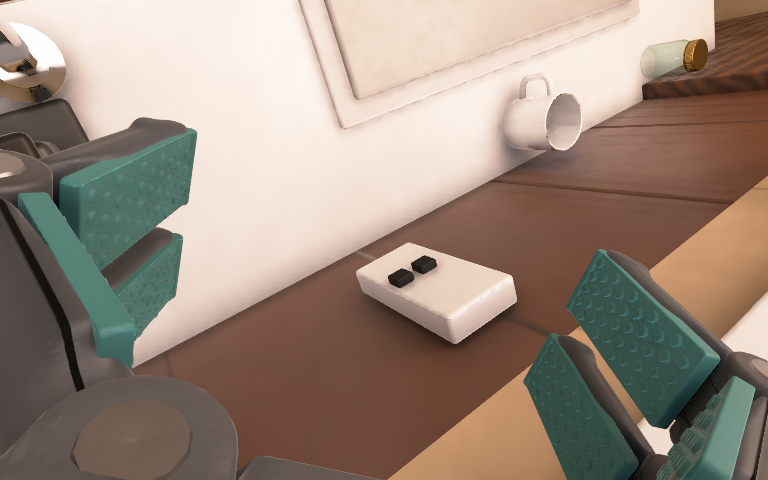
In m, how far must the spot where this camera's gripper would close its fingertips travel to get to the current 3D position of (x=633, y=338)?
0.065

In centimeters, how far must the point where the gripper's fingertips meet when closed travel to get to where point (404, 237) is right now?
53.1

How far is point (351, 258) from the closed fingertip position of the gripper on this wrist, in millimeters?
519

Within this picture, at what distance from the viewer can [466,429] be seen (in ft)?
1.015

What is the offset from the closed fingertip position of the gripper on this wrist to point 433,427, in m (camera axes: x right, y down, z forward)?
(0.036, 0.124, 0.191)

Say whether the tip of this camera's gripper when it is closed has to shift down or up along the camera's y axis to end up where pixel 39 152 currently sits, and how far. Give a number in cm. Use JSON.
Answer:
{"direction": "up", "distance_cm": 8.2}

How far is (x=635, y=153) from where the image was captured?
691 mm

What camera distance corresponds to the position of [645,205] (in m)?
0.528

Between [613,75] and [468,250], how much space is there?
599mm

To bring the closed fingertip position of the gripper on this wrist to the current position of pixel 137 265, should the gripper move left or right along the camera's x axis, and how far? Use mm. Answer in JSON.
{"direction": "left", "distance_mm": 57}

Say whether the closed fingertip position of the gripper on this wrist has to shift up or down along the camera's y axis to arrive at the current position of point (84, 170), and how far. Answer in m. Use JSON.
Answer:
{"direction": "up", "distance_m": 0.021}

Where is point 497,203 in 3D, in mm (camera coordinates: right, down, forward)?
(169, -54, 672)

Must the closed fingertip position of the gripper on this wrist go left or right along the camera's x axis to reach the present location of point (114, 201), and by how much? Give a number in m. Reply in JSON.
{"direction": "left", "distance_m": 0.049}

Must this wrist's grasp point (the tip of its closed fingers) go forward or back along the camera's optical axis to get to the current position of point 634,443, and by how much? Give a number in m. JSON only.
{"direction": "back", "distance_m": 0.024}

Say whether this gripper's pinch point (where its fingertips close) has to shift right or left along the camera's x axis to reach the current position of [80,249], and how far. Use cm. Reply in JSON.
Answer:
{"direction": "left", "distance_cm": 3.7}

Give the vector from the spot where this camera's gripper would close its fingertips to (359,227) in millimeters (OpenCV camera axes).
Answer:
(-35, -28, 534)

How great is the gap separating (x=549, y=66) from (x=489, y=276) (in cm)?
55.5

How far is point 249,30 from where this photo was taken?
1.767ft

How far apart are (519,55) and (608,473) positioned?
76.3cm

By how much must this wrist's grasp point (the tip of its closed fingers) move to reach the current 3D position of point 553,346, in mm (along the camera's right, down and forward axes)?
(51, 22, 5)
